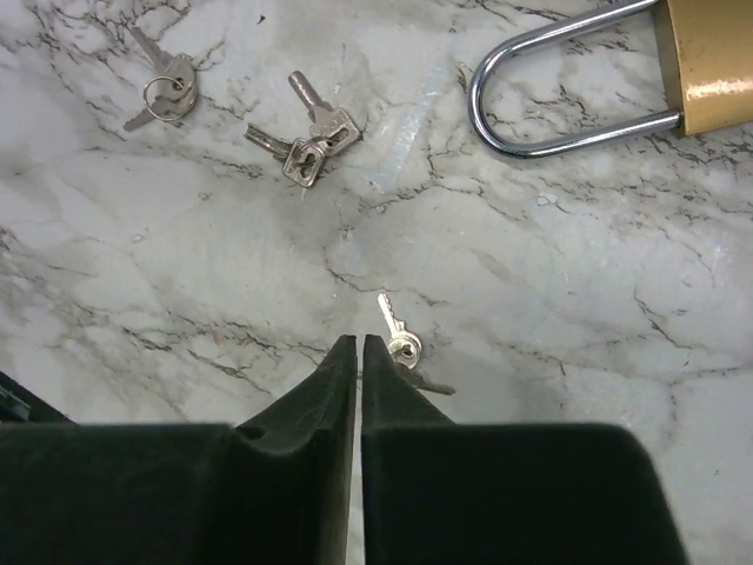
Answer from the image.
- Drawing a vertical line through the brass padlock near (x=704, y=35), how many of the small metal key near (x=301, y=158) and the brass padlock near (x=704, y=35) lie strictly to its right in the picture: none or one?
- None
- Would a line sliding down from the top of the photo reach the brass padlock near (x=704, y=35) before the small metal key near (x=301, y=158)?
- Yes
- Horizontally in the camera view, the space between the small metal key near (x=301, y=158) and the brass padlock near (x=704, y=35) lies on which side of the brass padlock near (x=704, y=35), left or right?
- Left
